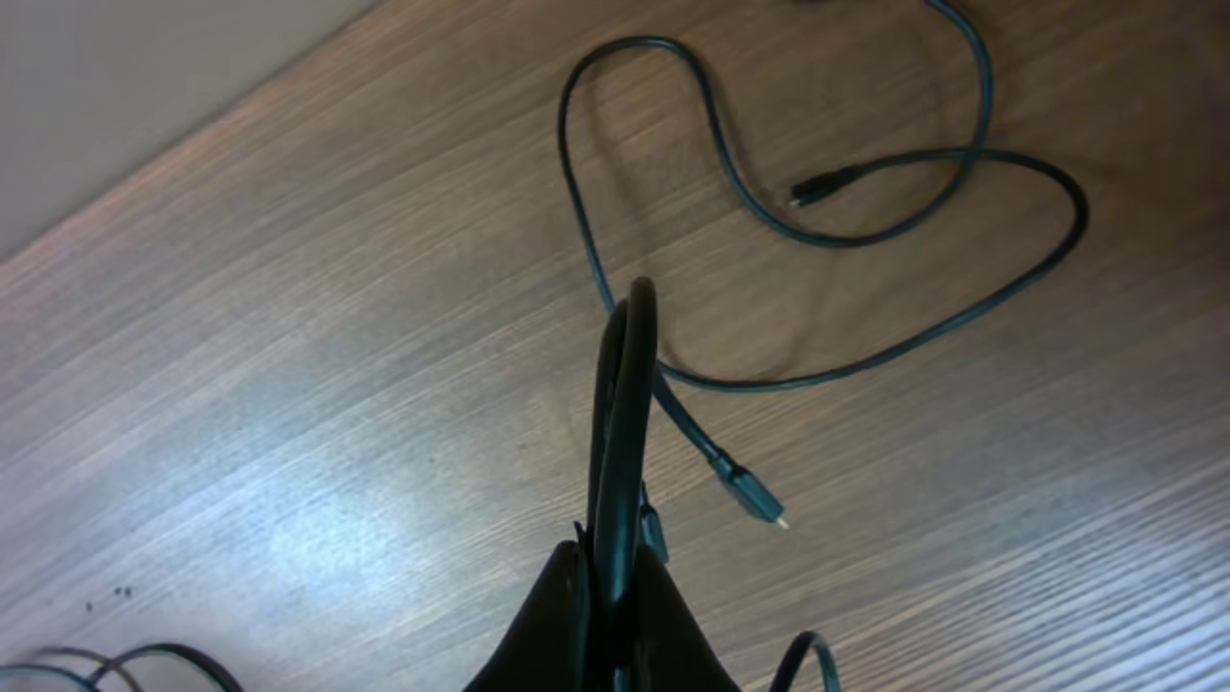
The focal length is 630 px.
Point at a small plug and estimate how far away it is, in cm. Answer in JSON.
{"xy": [740, 481], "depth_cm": 37.8}
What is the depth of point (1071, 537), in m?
0.350
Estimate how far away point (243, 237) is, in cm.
43.5
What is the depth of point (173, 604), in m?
0.433
